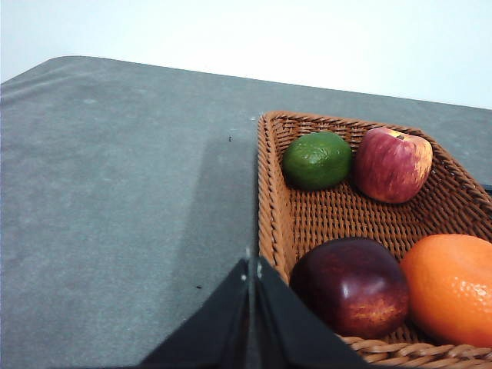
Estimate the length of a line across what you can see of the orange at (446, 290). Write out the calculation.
Physical size ≈ 6.8 cm
Opposite edges: (446, 234), (446, 340)
Apparent size = 340 − 234 = 106 px
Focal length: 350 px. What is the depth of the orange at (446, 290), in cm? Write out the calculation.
Distance from the camera = focal length × physical size ÷ apparent size = 350 × 6.8 ÷ 106 = 22.5 cm
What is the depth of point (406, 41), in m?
0.67
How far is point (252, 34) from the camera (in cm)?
66.2
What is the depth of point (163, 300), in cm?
24.4
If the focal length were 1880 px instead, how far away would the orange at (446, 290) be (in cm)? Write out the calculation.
Distance from the camera = focal length × physical size ÷ apparent size = 1880 × 6.8 ÷ 106 = 120.6 cm
